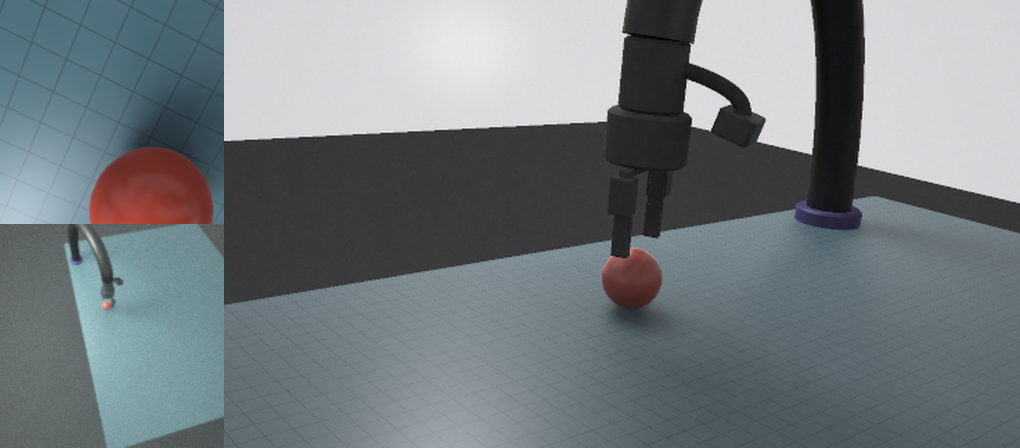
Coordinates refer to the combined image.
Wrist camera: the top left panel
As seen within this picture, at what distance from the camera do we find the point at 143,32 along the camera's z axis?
0.549ft

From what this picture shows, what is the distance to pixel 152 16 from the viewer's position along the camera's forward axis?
165 millimetres

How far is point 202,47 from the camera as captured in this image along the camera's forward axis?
6.47 inches

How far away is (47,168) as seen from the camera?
0.633 ft

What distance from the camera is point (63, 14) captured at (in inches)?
6.75

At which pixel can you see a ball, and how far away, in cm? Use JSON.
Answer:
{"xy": [151, 211], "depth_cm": 13.1}

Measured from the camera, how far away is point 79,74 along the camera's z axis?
0.582 feet
